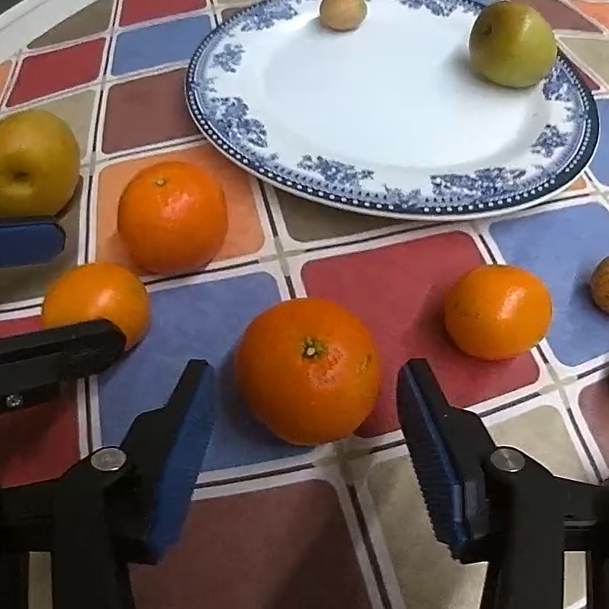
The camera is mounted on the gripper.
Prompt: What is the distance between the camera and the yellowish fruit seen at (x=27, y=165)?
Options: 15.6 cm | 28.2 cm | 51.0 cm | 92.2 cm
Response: 15.6 cm

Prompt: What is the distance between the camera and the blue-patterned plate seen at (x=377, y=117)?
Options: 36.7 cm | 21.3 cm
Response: 21.3 cm

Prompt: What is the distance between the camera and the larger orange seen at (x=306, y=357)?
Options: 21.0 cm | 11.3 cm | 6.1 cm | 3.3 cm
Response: 11.3 cm

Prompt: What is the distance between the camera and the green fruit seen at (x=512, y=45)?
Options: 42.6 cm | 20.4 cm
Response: 20.4 cm

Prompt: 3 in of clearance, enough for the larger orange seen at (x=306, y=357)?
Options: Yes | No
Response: Yes

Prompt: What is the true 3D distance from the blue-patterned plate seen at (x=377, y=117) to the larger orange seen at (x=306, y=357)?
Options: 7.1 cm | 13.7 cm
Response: 13.7 cm

